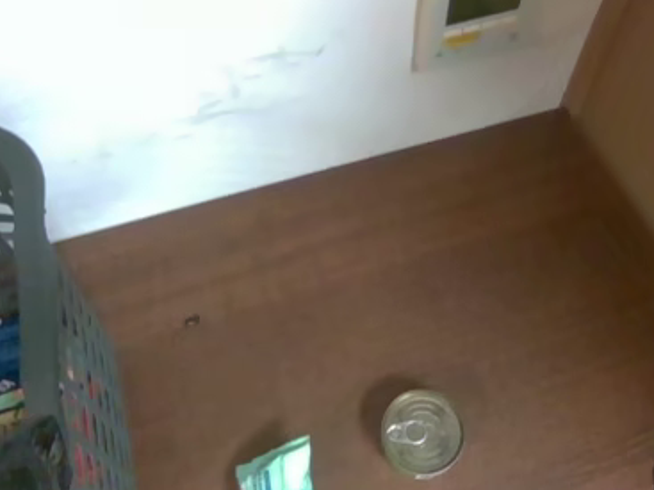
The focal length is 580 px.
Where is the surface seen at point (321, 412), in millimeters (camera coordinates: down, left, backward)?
(163, 4, -567)

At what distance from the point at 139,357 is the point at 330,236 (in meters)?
0.239

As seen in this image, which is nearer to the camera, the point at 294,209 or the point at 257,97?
the point at 257,97

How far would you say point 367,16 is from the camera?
0.531 metres

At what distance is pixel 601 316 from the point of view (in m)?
0.602

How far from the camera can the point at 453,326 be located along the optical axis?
60.4cm

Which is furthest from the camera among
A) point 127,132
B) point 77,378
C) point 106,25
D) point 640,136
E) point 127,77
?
point 640,136

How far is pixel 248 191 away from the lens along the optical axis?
0.703 m

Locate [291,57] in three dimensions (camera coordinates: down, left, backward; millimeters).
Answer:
(-177, 33, -548)

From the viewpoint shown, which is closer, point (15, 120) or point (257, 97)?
point (15, 120)

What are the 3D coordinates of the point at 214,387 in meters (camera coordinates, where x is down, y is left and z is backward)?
(0.141, 0.110, -0.585)

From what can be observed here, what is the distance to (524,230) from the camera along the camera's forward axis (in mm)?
659

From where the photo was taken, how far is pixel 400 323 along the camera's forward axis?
60.9cm

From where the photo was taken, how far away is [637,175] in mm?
652

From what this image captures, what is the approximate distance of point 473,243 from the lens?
2.145 feet

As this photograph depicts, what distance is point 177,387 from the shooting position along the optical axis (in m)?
0.587

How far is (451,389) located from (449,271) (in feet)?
0.433

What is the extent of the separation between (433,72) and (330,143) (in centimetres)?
14.3

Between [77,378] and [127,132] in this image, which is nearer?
[77,378]

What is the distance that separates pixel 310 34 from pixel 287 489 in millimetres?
401

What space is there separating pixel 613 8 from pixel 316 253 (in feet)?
1.382

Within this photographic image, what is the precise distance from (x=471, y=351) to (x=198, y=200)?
1.170 feet

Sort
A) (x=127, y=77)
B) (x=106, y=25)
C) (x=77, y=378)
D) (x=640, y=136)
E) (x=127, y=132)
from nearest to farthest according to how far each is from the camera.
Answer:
(x=77, y=378), (x=106, y=25), (x=127, y=77), (x=127, y=132), (x=640, y=136)
